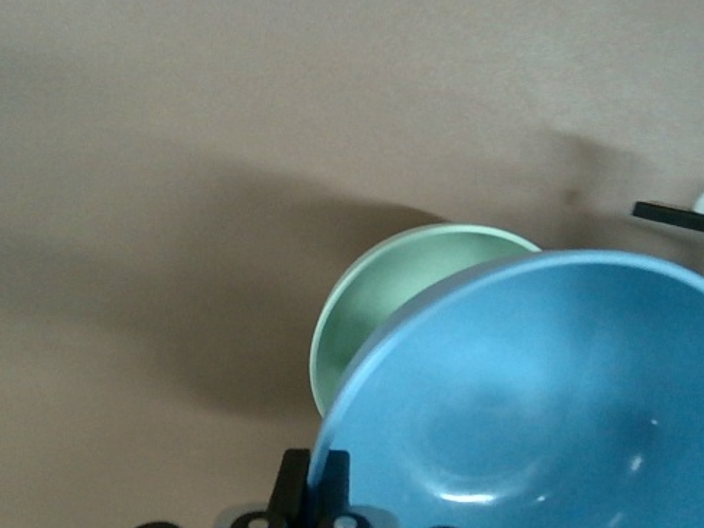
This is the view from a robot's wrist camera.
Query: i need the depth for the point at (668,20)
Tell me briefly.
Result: The point at (668,20) has a depth from the camera of 28.1 cm.
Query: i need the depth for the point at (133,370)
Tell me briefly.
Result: The point at (133,370) has a depth from the camera of 30.1 cm.
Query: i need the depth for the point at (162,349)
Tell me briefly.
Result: The point at (162,349) has a depth from the camera of 30.0 cm.
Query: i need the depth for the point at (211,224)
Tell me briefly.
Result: The point at (211,224) has a depth from the camera of 28.3 cm.
